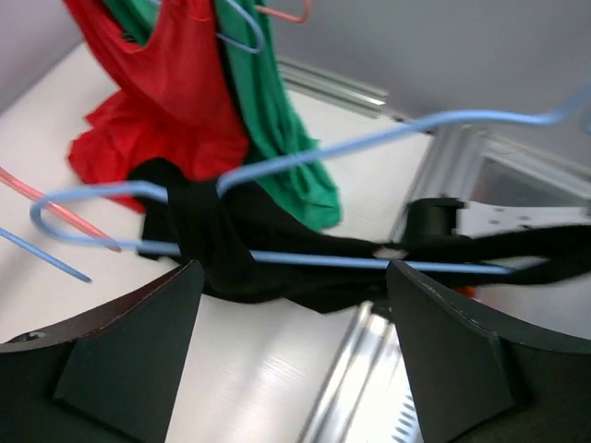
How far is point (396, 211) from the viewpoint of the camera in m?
0.601

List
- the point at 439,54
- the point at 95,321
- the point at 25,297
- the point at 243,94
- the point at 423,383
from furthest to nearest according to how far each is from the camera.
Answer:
the point at 439,54 → the point at 25,297 → the point at 243,94 → the point at 423,383 → the point at 95,321

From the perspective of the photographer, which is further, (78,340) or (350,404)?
(350,404)

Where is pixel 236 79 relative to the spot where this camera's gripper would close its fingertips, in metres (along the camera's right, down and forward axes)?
(-0.058, -0.163, 0.207)

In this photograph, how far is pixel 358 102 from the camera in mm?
661

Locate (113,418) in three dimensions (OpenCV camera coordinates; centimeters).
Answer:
(-4.1, 4.2, 7.9)

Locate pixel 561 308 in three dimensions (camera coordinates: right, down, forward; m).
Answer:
(0.402, 0.124, 0.544)

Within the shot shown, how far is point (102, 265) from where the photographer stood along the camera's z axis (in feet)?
1.763

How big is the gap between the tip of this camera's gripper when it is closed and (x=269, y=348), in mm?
386

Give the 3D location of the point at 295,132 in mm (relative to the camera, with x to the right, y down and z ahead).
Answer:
(-3, -111, 424)

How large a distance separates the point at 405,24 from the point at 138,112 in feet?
1.473

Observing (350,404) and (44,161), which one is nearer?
(350,404)

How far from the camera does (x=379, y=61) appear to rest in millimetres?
640

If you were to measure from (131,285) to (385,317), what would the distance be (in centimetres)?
37.4

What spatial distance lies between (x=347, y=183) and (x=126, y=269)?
0.375 meters

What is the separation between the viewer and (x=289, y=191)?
20.62 inches

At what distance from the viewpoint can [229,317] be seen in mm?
517

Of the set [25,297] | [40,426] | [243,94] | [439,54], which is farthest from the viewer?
[439,54]

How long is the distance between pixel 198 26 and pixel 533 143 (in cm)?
61.9

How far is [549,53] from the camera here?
51.4 cm

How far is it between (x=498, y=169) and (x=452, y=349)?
0.656 m

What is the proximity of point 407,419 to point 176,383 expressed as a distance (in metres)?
0.448

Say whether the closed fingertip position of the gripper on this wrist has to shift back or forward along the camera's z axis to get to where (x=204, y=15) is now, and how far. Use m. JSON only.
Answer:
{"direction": "forward", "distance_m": 0.143}

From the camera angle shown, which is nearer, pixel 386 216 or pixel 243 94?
pixel 243 94

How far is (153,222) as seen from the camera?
541mm

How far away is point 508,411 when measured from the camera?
0.214 ft

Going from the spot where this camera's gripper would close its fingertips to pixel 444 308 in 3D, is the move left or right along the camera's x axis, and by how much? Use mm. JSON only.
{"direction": "right", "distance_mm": 40}
